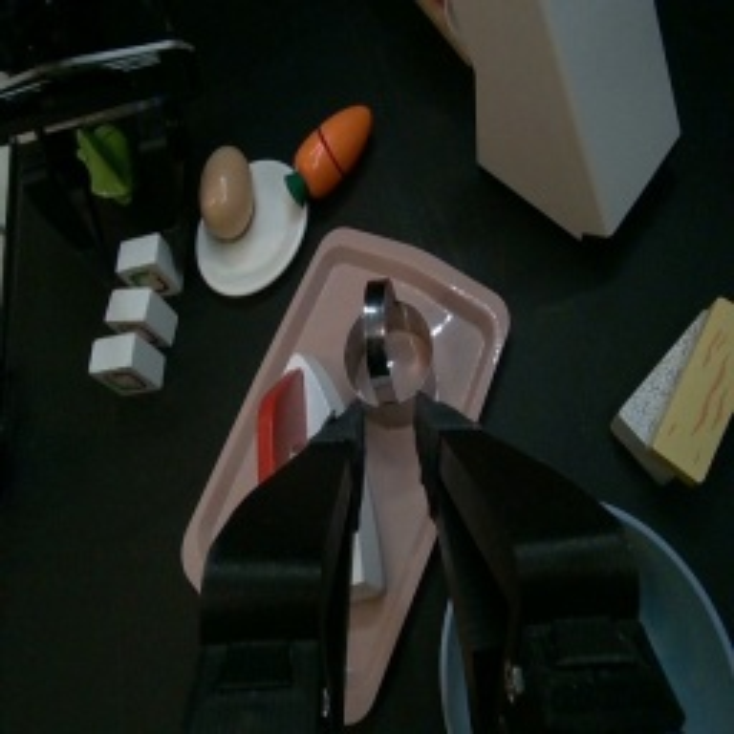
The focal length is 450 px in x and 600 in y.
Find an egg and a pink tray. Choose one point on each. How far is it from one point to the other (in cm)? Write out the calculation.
Egg: pixel (225, 190), depth ~ 39.5 cm
Pink tray: pixel (460, 302), depth ~ 31.9 cm
Difference in the image plane ~ 20.8 cm
Depth difference = 39.5 - 31.9 = 7.6 cm
Straight-line distance = sqrt(difference in the image plane**2 + depth difference**2) = sqrt(20.8**2 + 7.6**2) = 22.1 cm
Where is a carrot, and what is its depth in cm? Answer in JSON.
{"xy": [334, 136], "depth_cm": 38.9}
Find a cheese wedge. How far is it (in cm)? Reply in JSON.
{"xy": [683, 394], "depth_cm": 23.8}
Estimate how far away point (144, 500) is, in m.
0.355
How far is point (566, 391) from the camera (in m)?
0.289
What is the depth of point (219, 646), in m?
0.070
